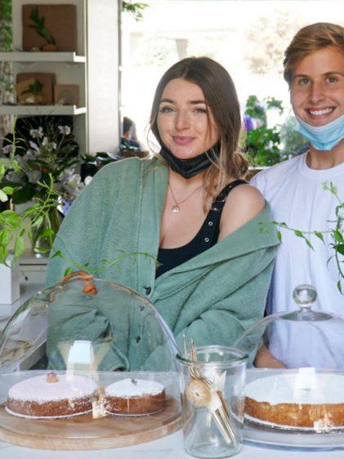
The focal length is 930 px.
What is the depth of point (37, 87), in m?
5.43
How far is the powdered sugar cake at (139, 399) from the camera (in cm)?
152.2
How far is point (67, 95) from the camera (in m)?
5.47
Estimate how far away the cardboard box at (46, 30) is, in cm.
541.4
